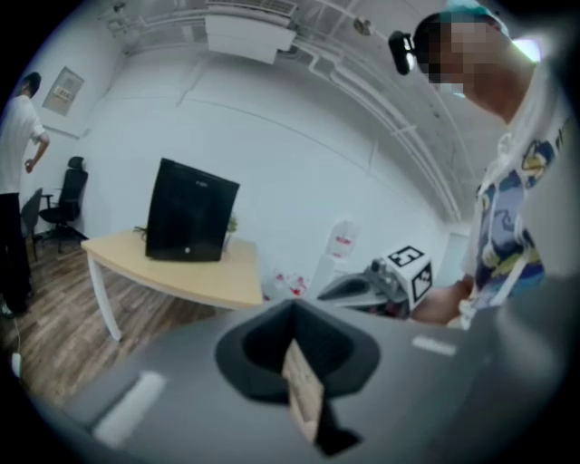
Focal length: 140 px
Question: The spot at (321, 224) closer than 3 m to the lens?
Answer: Yes.

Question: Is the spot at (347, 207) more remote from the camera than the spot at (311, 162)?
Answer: Yes.

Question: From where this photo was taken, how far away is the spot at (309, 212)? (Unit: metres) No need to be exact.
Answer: The camera depth at the spot at (309, 212) is 1.6 m.

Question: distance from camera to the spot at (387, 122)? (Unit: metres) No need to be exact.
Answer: The camera is separated from the spot at (387, 122) by 1.3 m.

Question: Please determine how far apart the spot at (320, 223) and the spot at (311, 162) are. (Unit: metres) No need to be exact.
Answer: Taking depth into account, the spot at (320, 223) and the spot at (311, 162) are 0.7 m apart.

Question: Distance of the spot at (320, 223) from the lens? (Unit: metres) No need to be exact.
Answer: The camera sees the spot at (320, 223) at a depth of 1.7 m.

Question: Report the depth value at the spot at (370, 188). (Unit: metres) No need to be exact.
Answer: The range from the camera to the spot at (370, 188) is 1.8 m.

